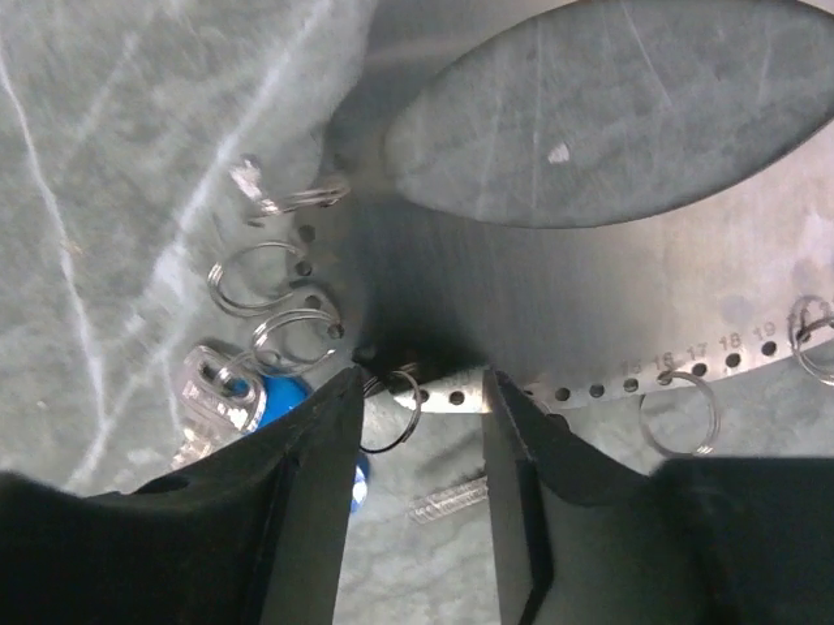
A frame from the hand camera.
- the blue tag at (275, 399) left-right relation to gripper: Left.
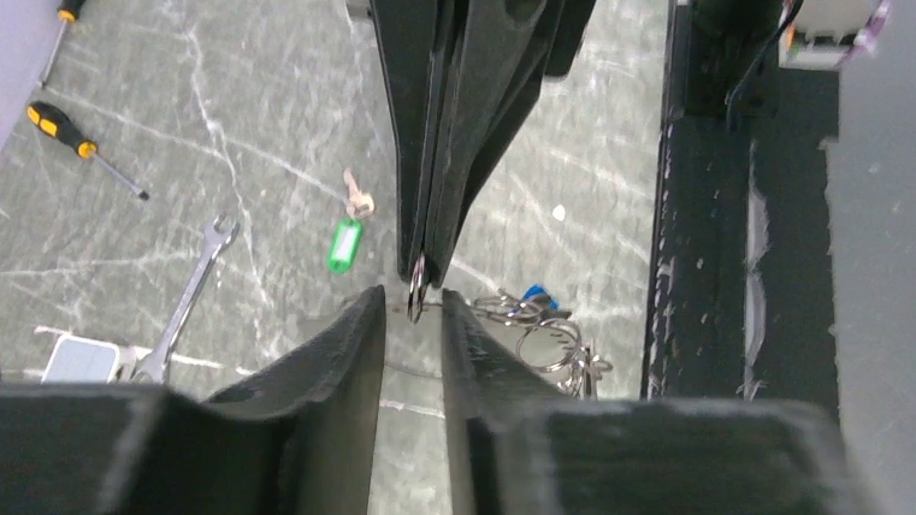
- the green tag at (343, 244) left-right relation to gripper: Left.
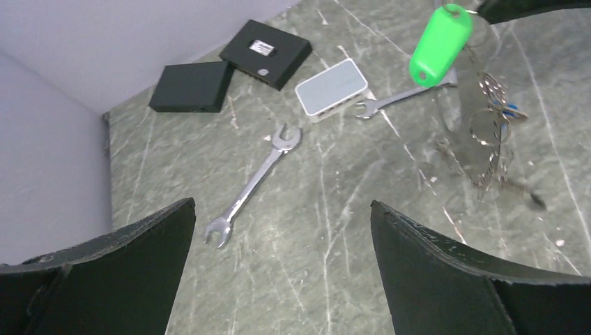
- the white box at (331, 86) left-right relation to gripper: Right.
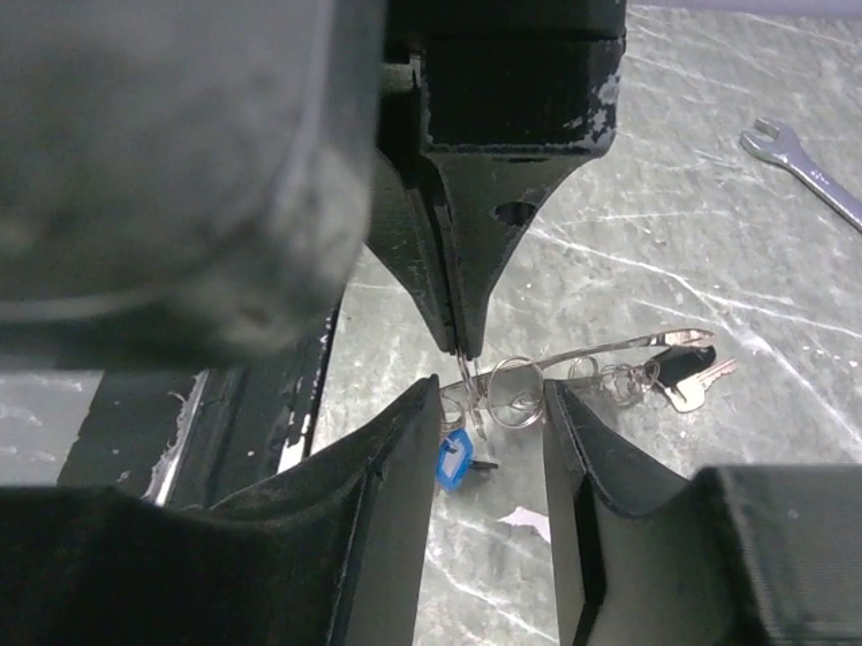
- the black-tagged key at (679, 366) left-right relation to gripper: Right.
